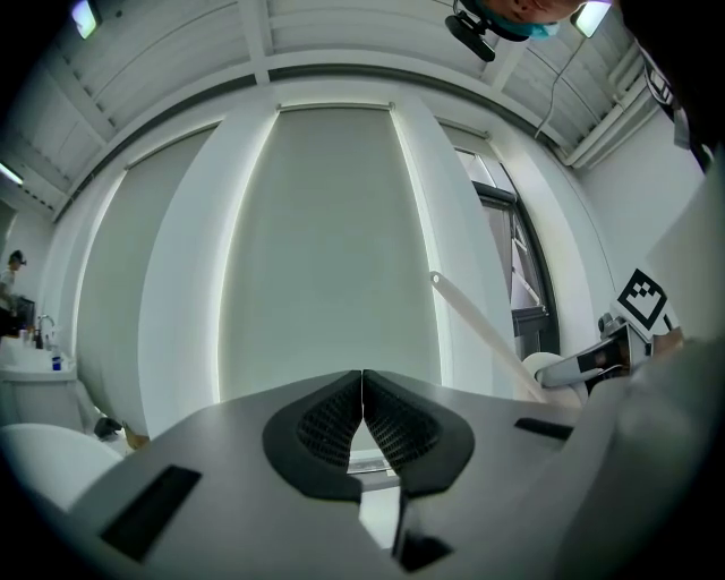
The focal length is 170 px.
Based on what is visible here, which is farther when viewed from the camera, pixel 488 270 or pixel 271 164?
pixel 271 164

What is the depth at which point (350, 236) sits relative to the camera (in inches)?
24.75

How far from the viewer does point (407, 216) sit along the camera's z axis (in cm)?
67.2

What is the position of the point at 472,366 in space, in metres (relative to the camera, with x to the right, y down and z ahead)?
(0.337, 0.238, 0.443)

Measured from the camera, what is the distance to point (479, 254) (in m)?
0.437

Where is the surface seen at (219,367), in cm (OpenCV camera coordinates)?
(-51.6, 28.6, 47.8)

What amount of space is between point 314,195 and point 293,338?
576 mm

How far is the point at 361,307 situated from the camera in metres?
0.570

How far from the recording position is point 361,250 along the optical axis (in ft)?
2.027

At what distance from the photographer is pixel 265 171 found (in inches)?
26.86

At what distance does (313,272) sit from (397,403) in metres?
0.555

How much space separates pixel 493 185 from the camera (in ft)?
3.492

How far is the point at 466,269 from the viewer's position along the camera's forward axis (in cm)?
47.7

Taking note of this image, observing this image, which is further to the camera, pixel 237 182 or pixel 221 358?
pixel 237 182

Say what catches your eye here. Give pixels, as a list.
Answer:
- handle (482,330)

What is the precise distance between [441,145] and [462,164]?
5.28 inches

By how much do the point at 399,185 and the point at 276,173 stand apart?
1.921ft

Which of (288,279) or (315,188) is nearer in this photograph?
(288,279)
